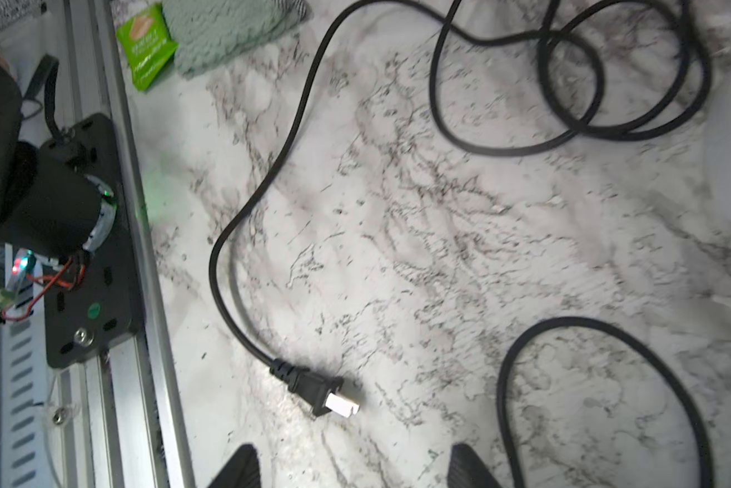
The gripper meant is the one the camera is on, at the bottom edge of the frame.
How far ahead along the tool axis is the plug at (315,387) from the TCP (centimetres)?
8.9 cm.
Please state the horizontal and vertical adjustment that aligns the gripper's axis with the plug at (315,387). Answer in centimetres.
Left by 2.3 cm; down by 6.0 cm.
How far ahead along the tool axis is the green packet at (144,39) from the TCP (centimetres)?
33.0 cm.
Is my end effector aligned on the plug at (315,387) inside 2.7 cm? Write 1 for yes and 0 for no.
0
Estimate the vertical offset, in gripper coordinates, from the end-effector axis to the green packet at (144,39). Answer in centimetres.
Up by 10.3 cm.
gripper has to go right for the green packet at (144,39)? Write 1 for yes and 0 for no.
0
